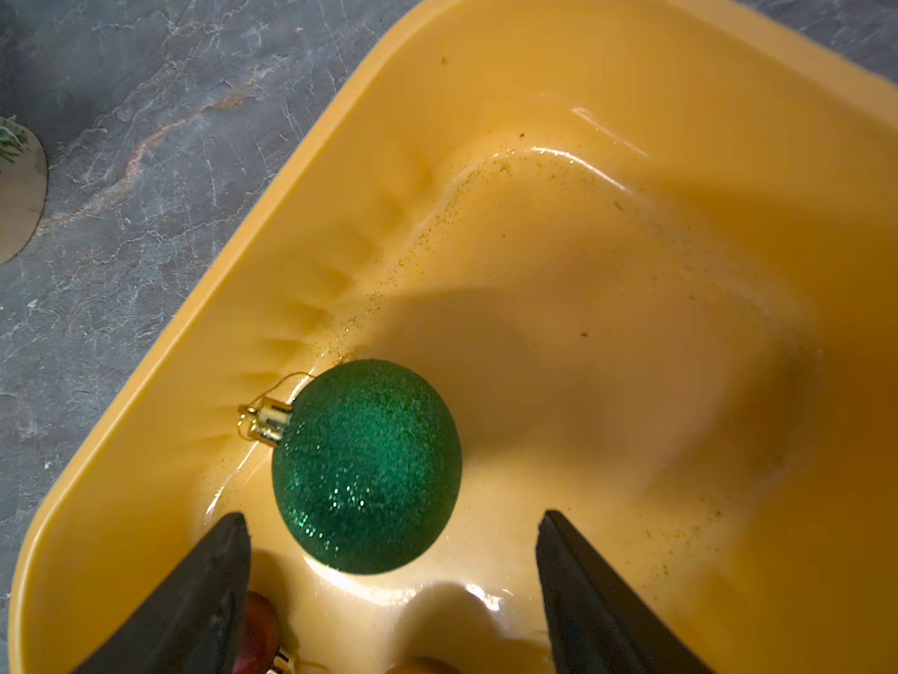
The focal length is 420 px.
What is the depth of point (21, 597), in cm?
12.7
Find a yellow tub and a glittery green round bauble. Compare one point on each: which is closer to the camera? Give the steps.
Yellow tub: pixel (604, 205), depth ≈ 14.9 cm
Glittery green round bauble: pixel (365, 462), depth ≈ 11.1 cm
Comparison: 11.1 < 14.9
Answer: glittery green round bauble
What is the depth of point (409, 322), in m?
0.166
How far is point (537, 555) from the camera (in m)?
0.099
